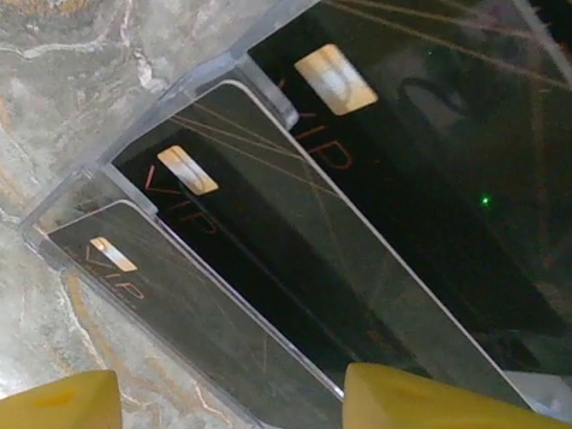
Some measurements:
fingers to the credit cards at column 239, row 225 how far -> 29 millimeters
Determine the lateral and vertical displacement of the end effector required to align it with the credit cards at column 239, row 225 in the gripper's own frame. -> 1 millimeter right and 22 millimeters up
